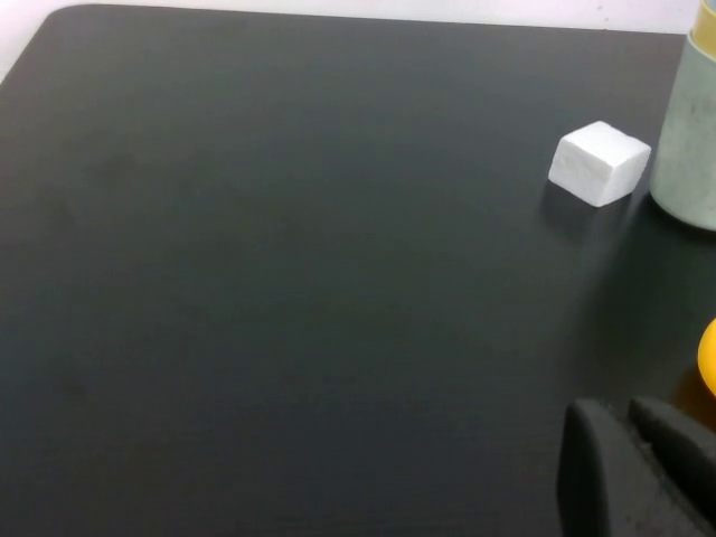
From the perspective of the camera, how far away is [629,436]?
3.86 inches

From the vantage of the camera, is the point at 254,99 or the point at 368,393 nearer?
the point at 368,393

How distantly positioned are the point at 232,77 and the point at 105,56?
0.091 meters

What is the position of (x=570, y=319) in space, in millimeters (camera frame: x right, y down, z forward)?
(91, 19, 296)

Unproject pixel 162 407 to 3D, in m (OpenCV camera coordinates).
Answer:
(-0.070, 0.047, 0.241)

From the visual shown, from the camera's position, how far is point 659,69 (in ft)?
1.766

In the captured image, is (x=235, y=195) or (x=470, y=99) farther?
(x=470, y=99)

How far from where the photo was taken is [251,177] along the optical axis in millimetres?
366

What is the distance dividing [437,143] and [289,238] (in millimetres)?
136

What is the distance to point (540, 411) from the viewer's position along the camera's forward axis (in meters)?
0.254

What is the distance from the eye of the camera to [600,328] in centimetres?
29.3

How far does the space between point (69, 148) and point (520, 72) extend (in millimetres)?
322

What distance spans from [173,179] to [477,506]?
0.230m

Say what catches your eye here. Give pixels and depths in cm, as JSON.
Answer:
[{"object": "green cup wall", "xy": [687, 133], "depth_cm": 34.1}]

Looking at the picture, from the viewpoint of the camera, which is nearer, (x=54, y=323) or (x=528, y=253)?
(x=54, y=323)

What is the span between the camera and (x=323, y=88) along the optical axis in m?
0.462

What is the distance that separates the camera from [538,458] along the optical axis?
0.779ft

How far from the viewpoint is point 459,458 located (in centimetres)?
23.5
